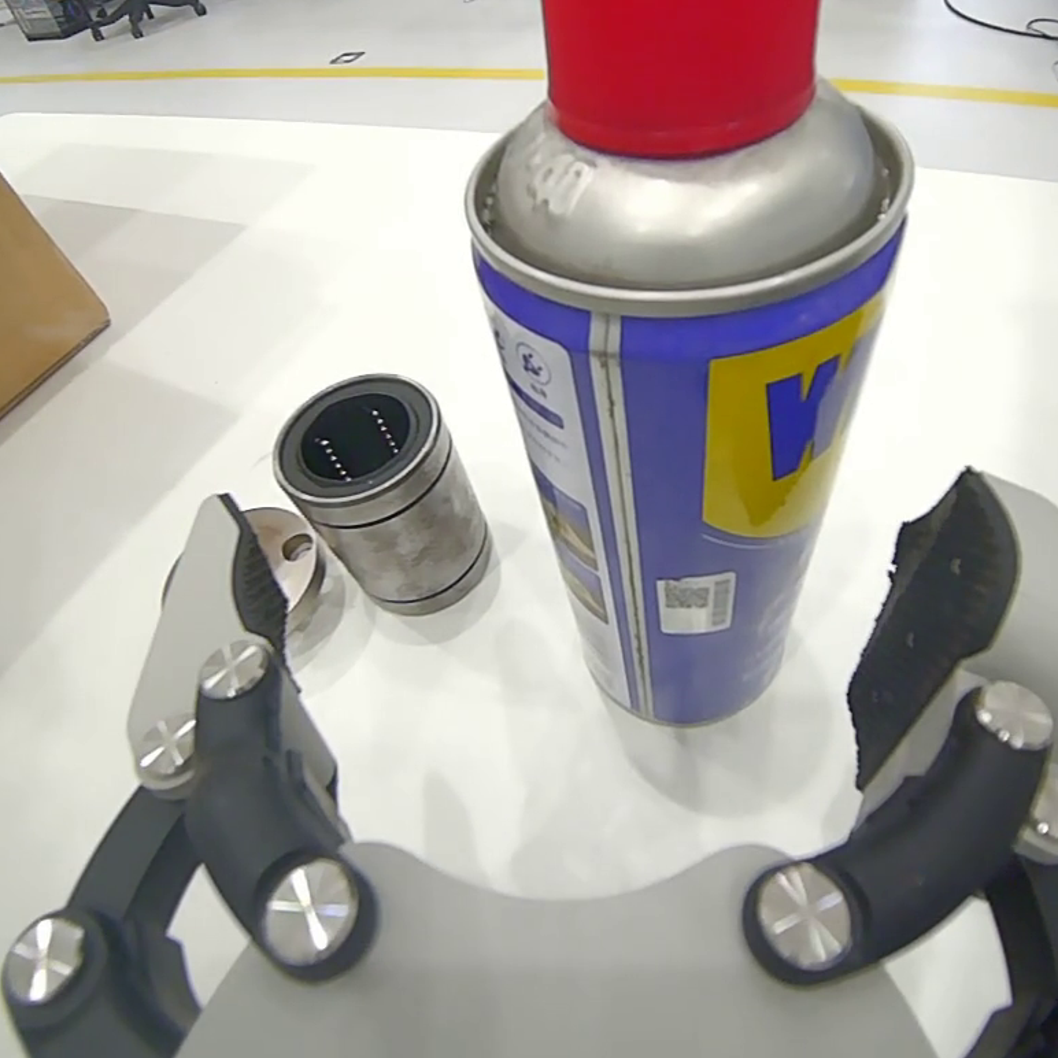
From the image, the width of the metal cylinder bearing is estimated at 4.7 cm.
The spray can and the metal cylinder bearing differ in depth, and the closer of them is the spray can.
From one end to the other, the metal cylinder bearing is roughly 8.2 cm.
